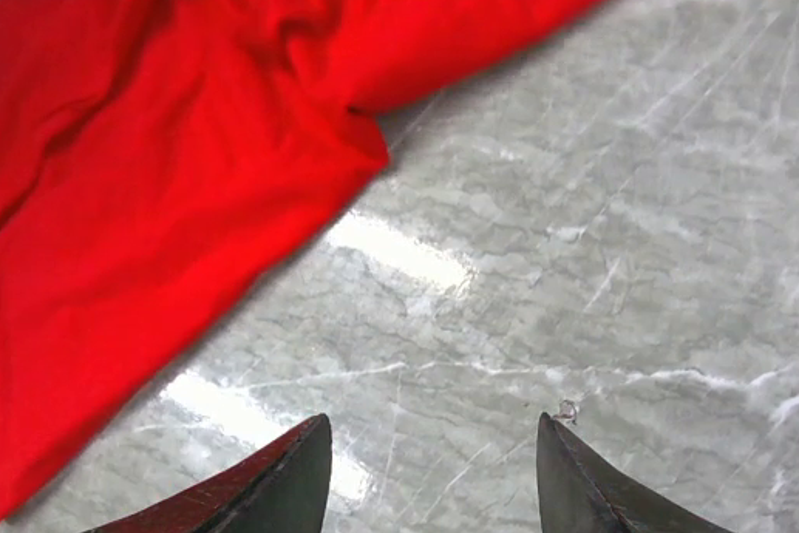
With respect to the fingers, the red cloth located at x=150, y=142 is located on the left.
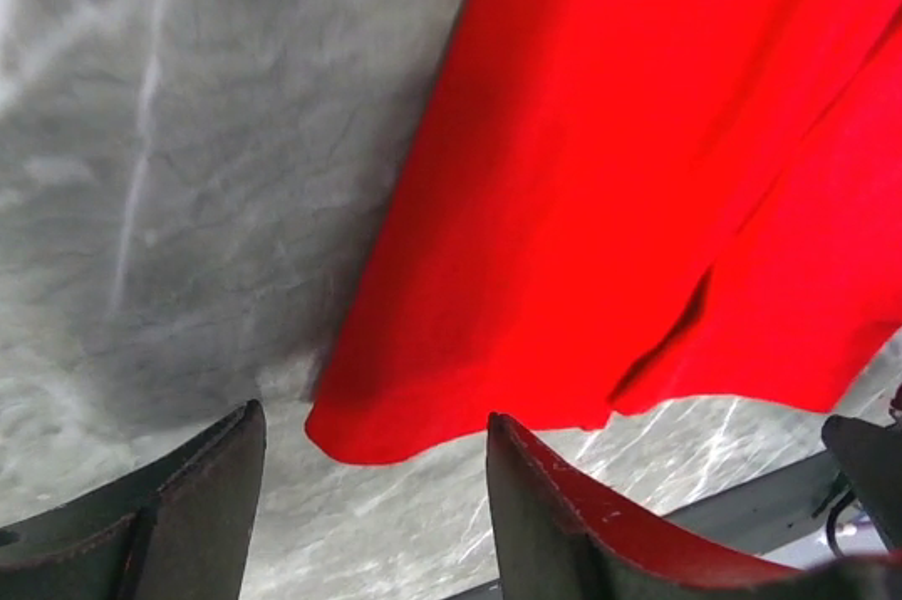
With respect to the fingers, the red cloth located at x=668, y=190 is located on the right.
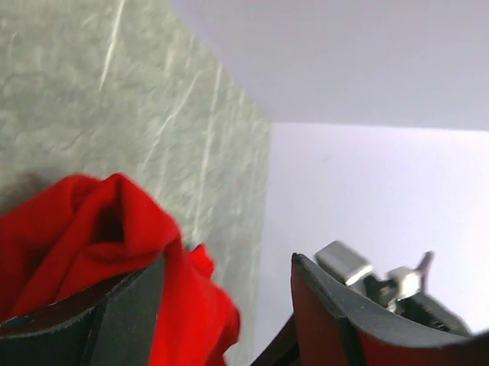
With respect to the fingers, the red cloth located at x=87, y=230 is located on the left.
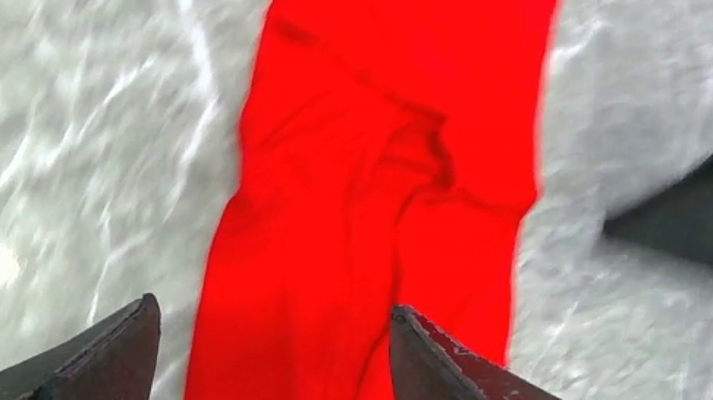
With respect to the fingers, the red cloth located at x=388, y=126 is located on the right.
